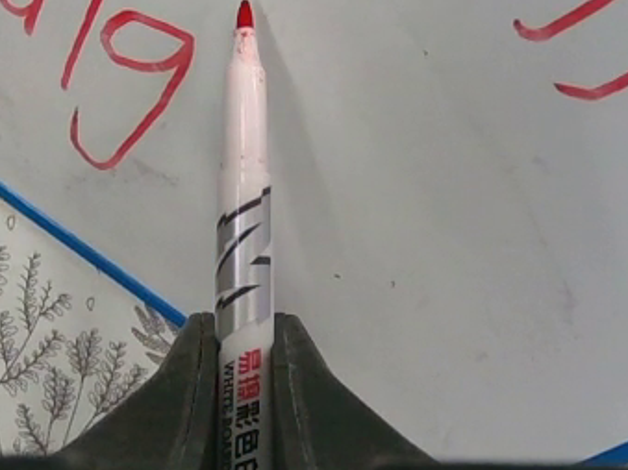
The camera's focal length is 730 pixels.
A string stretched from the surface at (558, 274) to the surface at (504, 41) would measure 2 inches.
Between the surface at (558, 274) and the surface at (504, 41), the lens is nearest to the surface at (504, 41).
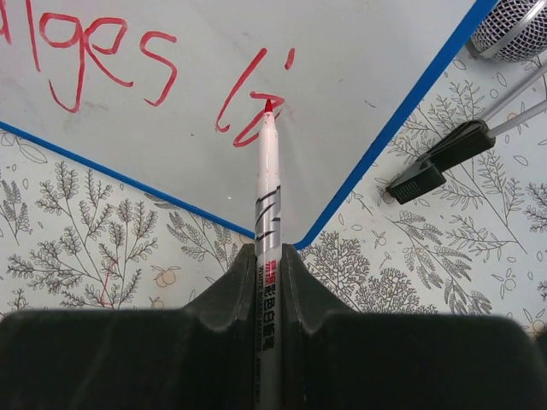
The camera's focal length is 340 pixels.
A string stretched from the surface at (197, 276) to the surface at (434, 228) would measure 7 inches.
